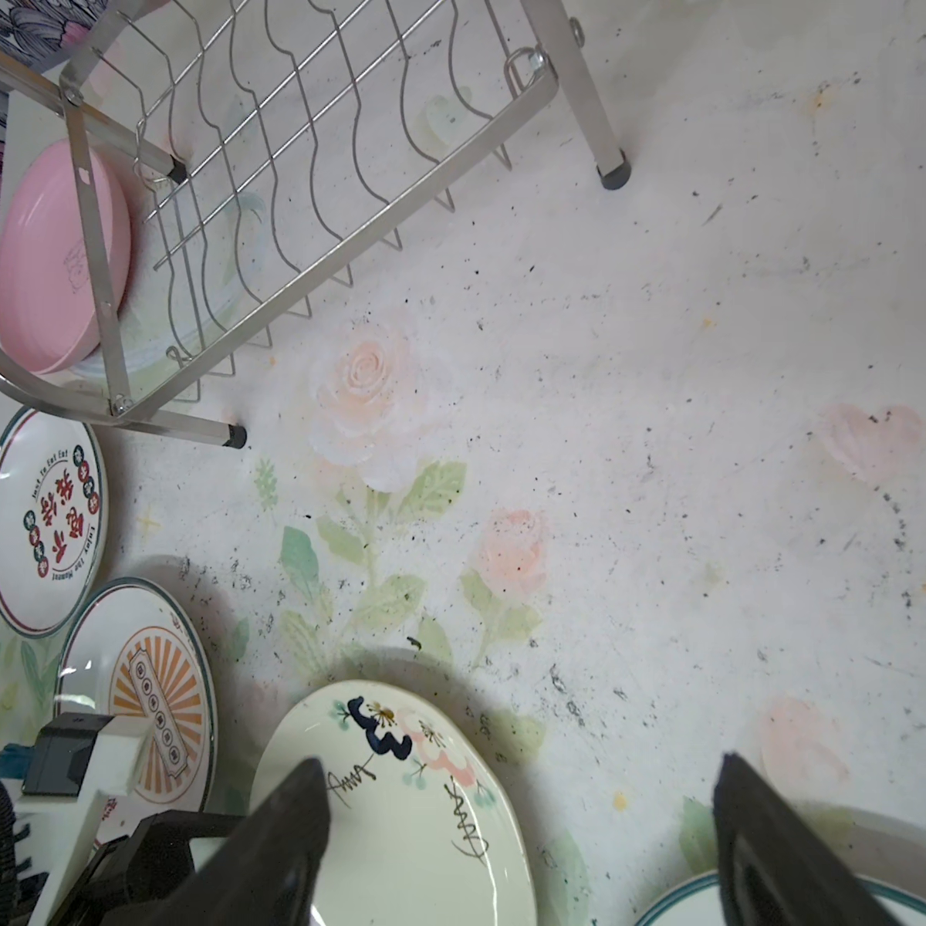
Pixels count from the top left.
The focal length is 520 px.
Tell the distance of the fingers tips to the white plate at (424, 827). Roughly 25.4 cm.
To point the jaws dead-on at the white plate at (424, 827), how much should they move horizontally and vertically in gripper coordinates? Left 5.4 cm, down 21.3 cm.
